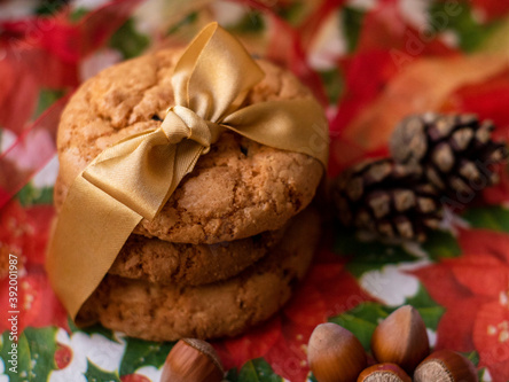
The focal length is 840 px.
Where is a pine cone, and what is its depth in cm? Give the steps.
Pixel: (448, 150)
Opposite edges: (392, 133), (501, 161)
Span in the image = sqrt((501 - 392)**2 + (161 - 133)**2) = 113 px
Actual span ~ 3.6 cm
Depth = focal length * actual span / span in the image = 840 * 3.6 / 113 = 26.8 cm
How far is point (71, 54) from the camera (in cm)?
28.6
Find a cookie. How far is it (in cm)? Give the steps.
Pixel: (216, 178)
Opposite edges: (69, 102), (307, 203)
Span in the image = sqrt((307 - 69)**2 + (203 - 102)**2) = 259 px
Actual span ~ 6.9 cm
Depth = focal length * actual span / span in the image = 840 * 6.9 / 259 = 22.4 cm
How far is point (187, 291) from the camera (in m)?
0.235
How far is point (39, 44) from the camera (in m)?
0.284
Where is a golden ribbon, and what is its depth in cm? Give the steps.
Pixel: (170, 158)
Opposite edges: (46, 266), (261, 78)
Span in the image = sqrt((261 - 46)**2 + (266 - 78)**2) = 286 px
Actual span ~ 7.6 cm
Depth = focal length * actual span / span in the image = 840 * 7.6 / 286 = 22.3 cm
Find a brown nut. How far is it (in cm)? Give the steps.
Pixel: (401, 340)
Opposite edges: (397, 364), (408, 305)
Span in the image = sqrt((408 - 397)**2 + (364 - 305)**2) = 60 px
Actual span ~ 1.6 cm
Depth = focal length * actual span / span in the image = 840 * 1.6 / 60 = 22.4 cm
